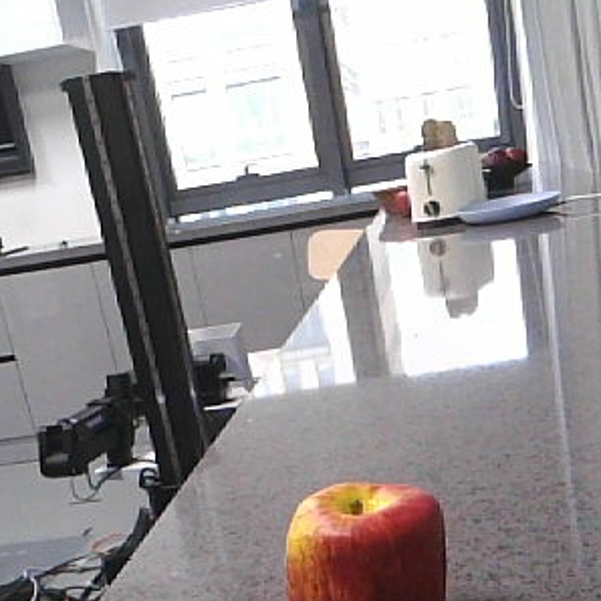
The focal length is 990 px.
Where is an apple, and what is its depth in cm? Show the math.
Pixel: (366, 539)
Edge pixels: (287, 559), (444, 559)
Size in the image = 444 - 287 = 157 px
Real size ≈ 6.2 cm
Depth = focal length × real size / size in the image = 990 × 6.2 / 157 = 39.1 cm
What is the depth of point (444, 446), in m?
0.677
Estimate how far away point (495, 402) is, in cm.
76.7
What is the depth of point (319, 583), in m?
0.386
